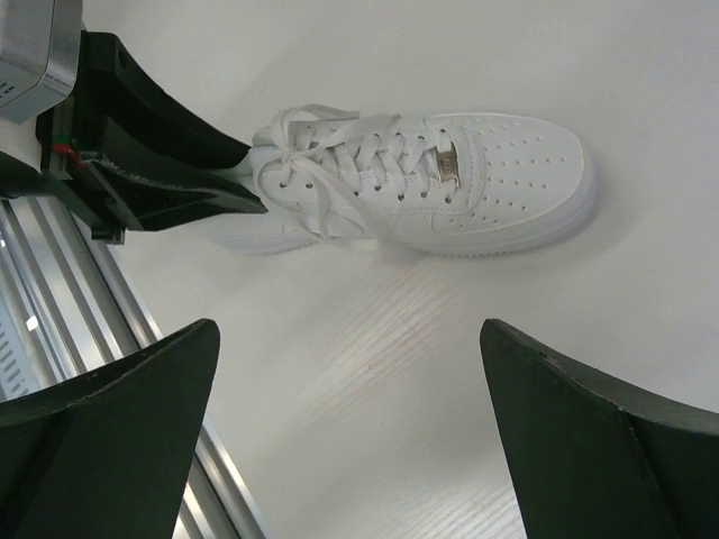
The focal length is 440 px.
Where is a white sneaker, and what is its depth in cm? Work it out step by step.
Position in the image: (453, 184)
Edges: (241, 179), (593, 183)
Apparent size = √((593 − 241)² + (183 − 179)²) = 352 px
True size ≈ 21.2 cm
Distance = focal length × true size ÷ apparent size = 440 × 21.2 ÷ 352 = 26.5 cm
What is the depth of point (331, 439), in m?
0.31
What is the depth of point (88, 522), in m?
0.08
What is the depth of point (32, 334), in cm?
41.1
